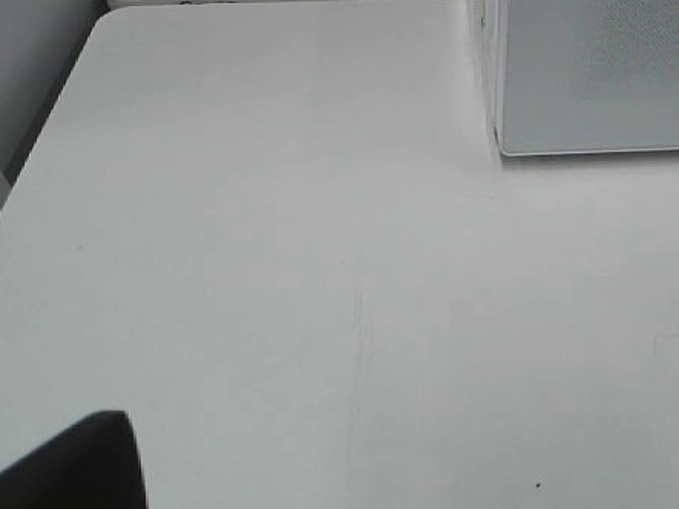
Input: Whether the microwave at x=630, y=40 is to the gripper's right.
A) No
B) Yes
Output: B
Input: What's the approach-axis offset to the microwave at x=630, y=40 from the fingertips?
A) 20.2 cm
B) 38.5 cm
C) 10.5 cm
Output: B
